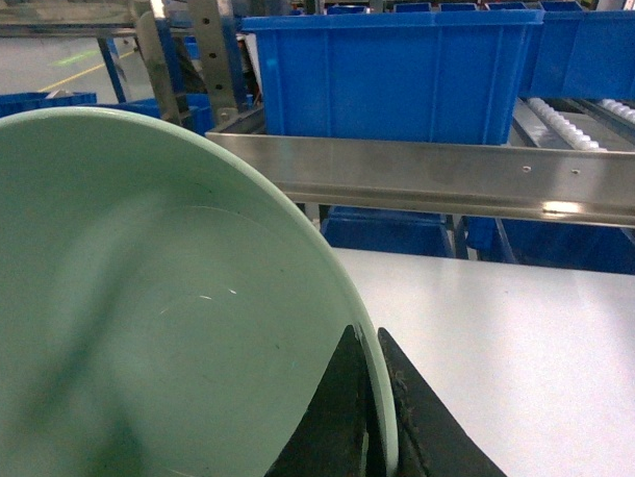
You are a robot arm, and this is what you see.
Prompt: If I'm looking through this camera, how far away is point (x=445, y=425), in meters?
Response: 0.067 m, roughly.

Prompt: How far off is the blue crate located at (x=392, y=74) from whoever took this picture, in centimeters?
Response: I'd say 51.9 cm.

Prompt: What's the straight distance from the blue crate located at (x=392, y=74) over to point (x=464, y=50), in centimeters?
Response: The distance is about 8.7 cm.

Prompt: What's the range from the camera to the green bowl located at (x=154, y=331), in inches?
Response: It's roughly 5.0 in from the lens.

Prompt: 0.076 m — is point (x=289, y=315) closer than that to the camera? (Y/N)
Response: N

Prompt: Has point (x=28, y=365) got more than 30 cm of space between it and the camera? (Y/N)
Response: N

